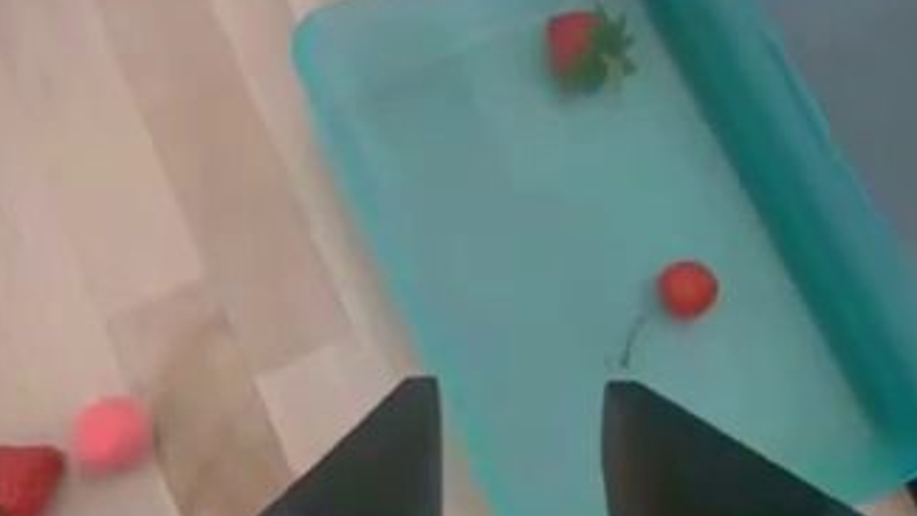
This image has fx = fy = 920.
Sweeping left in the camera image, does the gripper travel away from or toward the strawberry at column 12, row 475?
toward
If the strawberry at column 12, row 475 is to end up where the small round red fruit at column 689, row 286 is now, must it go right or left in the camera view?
right
